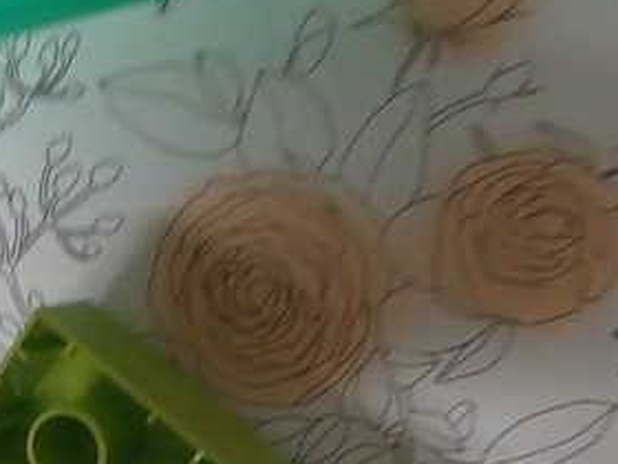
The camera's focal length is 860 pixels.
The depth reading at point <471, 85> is 0.136 metres.
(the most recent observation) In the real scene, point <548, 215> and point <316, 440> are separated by 0.050 metres, point to point.
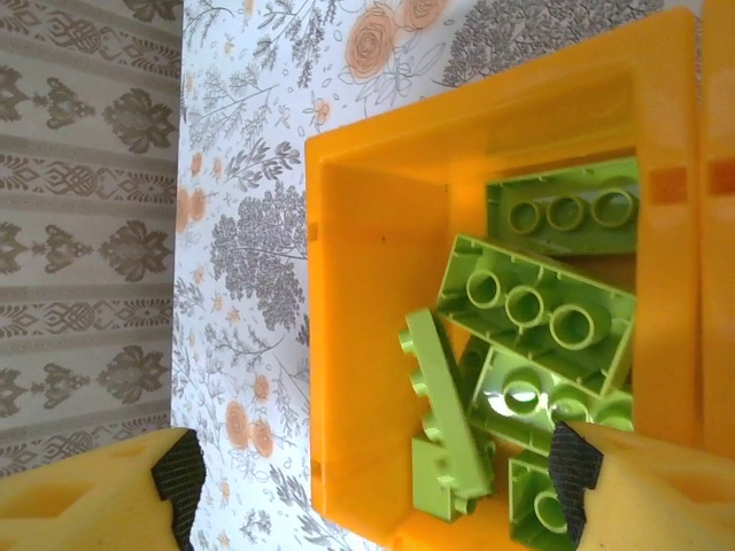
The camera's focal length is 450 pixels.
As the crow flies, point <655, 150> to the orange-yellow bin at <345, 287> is 0.107 metres.
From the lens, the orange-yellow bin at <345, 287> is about 0.167 metres away.
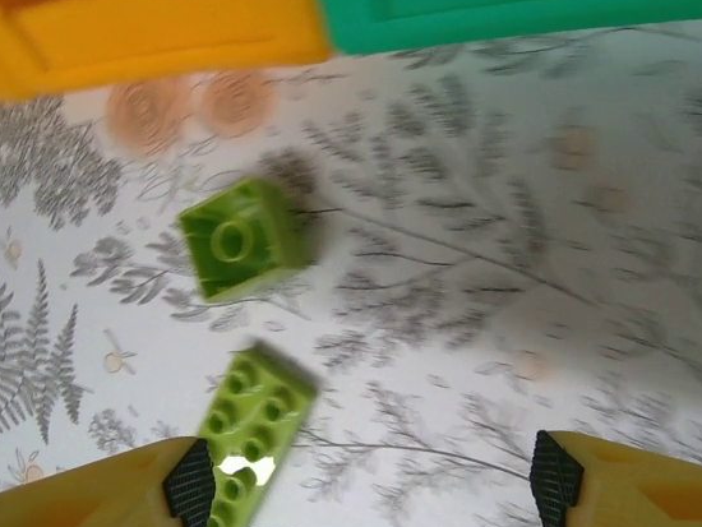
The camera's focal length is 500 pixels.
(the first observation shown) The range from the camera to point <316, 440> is 0.139 metres.
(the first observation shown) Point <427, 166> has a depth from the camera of 0.136 metres.
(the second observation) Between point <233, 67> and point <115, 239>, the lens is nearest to point <233, 67>.
